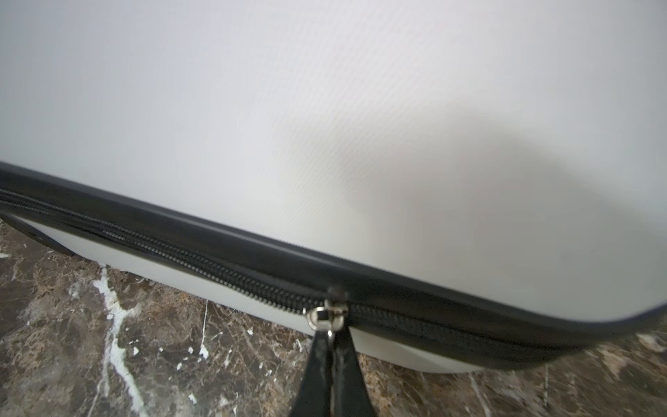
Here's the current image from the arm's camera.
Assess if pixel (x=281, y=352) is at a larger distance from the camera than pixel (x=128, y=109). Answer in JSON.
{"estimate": true}
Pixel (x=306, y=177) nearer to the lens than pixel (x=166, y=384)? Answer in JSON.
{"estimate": true}
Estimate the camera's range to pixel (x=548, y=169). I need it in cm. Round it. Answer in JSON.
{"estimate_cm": 5}
